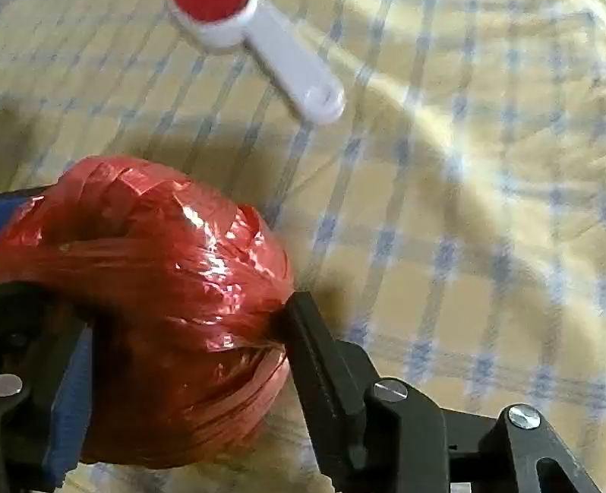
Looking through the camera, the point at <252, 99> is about 27.1 cm away.
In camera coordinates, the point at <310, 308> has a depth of 11.7 cm.
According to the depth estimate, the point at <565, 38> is 24.7 cm from the camera.
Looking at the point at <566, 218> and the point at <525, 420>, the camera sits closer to the point at <525, 420>.
